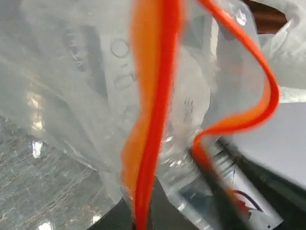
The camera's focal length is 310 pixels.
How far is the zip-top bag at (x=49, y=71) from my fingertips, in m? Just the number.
0.211

